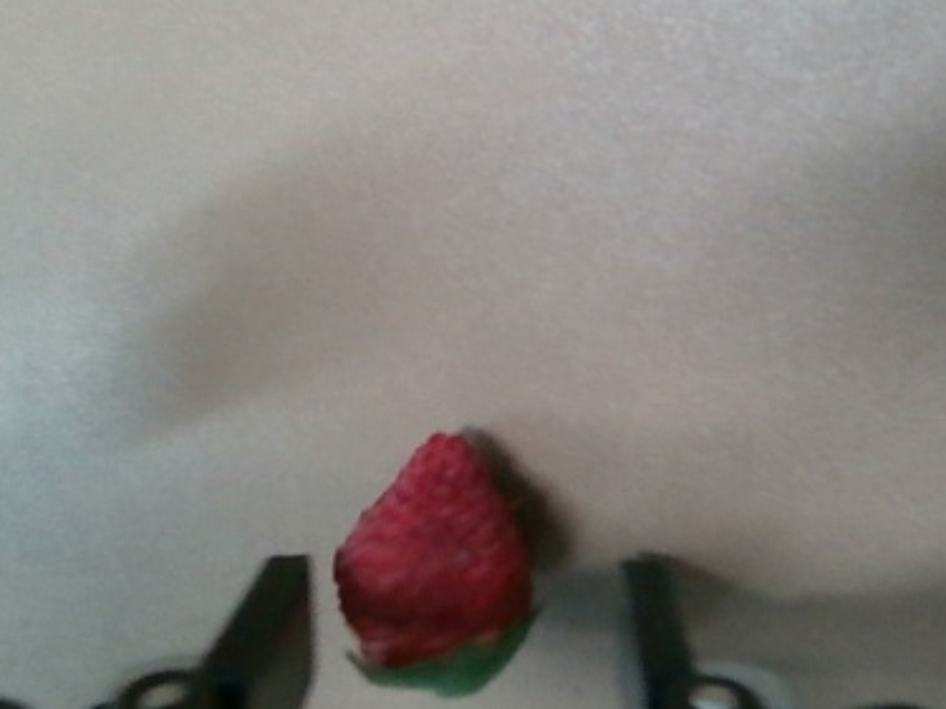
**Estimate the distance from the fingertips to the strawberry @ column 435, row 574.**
0.7 inches.

